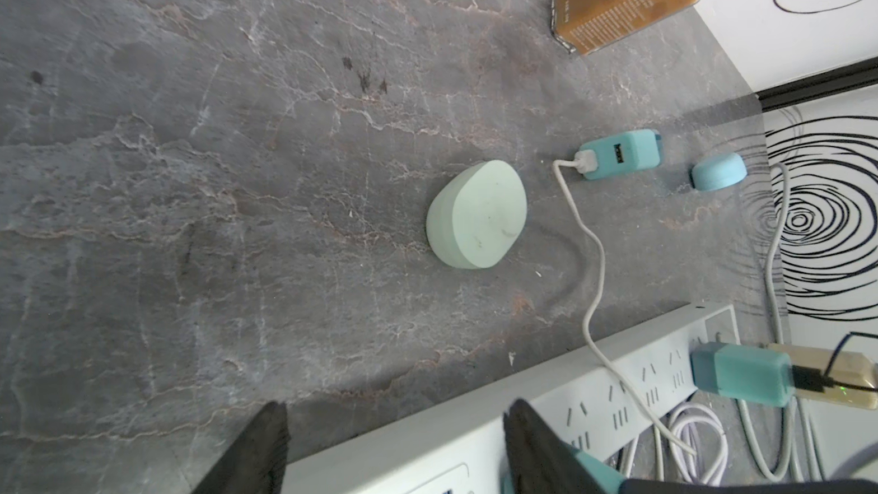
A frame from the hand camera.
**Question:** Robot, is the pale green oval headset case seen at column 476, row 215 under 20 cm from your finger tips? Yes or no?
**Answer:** Yes

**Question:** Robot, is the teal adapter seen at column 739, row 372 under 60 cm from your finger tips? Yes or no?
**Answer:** Yes

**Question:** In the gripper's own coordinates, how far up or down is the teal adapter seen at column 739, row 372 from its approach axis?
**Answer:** 12.2 cm down

